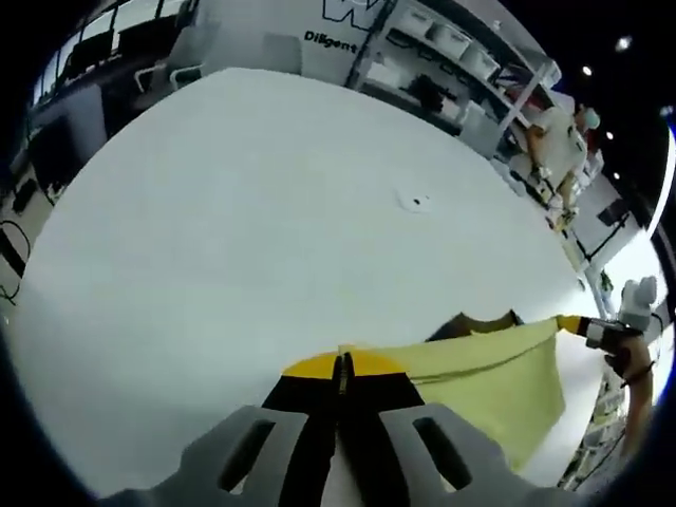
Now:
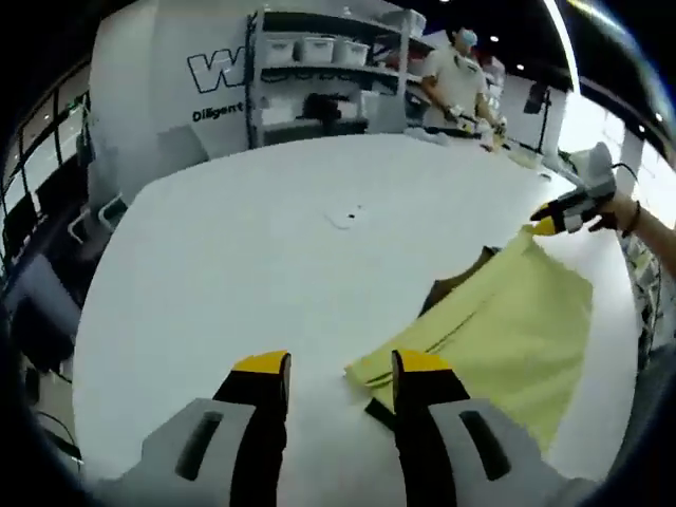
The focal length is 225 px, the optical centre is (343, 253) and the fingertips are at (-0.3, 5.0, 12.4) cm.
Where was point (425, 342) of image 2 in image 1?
[424, 369]
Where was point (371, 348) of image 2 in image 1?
[373, 344]
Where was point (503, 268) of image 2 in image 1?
[516, 343]
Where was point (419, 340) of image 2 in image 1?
[421, 364]
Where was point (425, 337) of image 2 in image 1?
[426, 363]
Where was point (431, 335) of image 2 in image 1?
[431, 365]
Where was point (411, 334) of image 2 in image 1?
[415, 353]
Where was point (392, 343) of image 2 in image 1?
[394, 350]
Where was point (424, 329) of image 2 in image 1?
[428, 355]
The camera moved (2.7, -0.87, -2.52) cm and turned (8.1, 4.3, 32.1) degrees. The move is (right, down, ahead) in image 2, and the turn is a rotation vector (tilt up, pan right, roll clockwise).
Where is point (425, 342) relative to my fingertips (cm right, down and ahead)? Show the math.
In image 1: (424, 369)
Lens distortion: too large to triangulate
Estimated depth: about 16.2 cm
Right of the camera: about 6.6 cm
Down from the camera: about 7.2 cm
From the fingertips = (right, down, depth) - fingertips = (6.6, 7.2, 16.2) - (-0.3, 5.0, 12.4) = (6.9, 2.2, 3.8) cm
Between the fingers? no
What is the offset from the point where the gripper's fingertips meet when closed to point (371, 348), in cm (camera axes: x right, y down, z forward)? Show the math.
In image 1: (373, 344)
Lens distortion: too large to triangulate
Estimated depth: about 17.6 cm
Right of the camera: about 2.4 cm
Down from the camera: about 8.0 cm
From the fingertips = (right, down, depth) - fingertips = (2.4, 8.0, 17.6) - (-0.3, 5.0, 12.4) = (2.7, 3.0, 5.2) cm
Between the fingers? no
